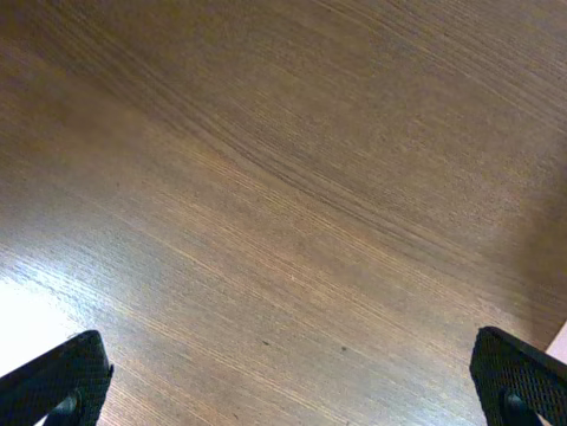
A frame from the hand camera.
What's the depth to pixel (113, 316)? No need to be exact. approx. 38 centimeters
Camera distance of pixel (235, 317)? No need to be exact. approx. 37 centimeters
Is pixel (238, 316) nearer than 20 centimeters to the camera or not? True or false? false
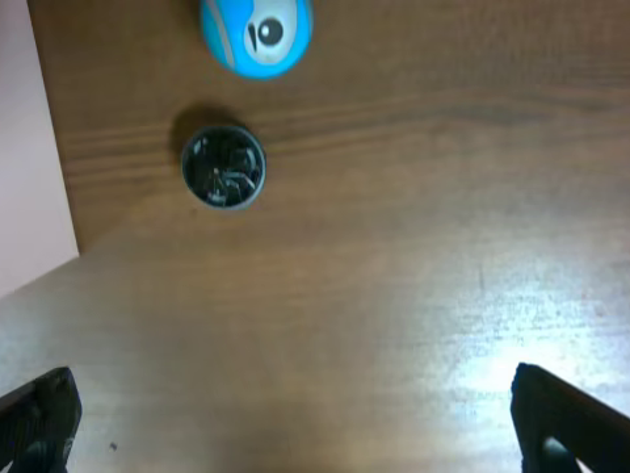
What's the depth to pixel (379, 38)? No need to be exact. approx. 26 centimeters
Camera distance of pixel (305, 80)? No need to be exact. approx. 27 centimeters
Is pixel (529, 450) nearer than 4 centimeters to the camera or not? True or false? false
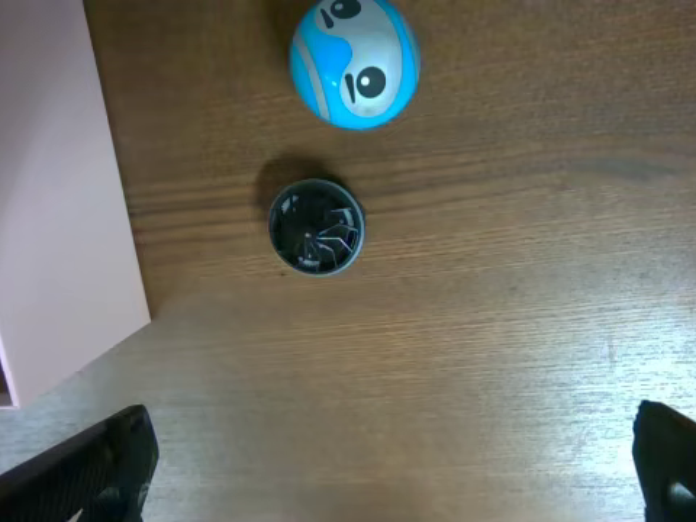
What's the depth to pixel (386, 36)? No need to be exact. approx. 19 centimeters
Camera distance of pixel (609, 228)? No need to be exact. approx. 25 centimeters
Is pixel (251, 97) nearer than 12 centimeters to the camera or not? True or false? false
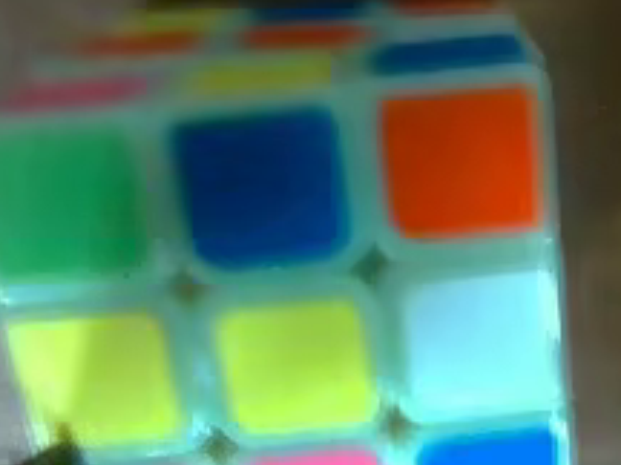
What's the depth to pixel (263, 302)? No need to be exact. approx. 10 centimeters
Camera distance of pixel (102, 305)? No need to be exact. approx. 10 centimeters
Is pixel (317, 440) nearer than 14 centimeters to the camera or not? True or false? true
